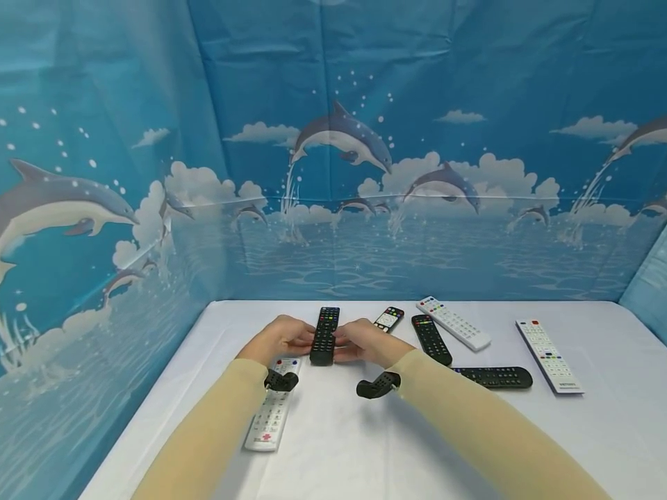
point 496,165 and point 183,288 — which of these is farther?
point 183,288

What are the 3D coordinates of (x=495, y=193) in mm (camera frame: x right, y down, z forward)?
(318, -124, 626)

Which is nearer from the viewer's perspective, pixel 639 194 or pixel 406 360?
pixel 406 360

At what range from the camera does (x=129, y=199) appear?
50.5cm

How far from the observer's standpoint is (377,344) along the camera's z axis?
1.777ft

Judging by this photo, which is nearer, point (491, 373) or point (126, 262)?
point (126, 262)

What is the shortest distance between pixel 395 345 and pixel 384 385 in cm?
6.8

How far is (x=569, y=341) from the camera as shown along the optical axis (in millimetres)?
654

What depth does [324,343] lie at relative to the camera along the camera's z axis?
2.224 ft

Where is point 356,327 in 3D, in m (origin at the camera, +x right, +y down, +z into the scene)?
(0.041, 0.155, 0.588)

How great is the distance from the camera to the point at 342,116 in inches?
22.97

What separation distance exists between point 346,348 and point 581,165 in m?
0.586

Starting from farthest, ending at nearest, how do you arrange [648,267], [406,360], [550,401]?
1. [648,267]
2. [550,401]
3. [406,360]

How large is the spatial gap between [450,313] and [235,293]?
1.700 ft

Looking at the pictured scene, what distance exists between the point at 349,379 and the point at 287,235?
34.8 cm

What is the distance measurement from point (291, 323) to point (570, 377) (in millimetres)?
507

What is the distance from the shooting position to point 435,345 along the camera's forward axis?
0.654 meters

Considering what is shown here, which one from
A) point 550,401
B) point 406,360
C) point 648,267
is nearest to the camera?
point 406,360

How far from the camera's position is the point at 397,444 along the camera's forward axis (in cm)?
52.0

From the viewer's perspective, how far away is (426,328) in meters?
0.702

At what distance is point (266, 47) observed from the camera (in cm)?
52.9

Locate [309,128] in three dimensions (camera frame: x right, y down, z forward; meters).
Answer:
(-0.043, -0.247, 0.611)

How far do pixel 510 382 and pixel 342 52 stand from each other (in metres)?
0.683
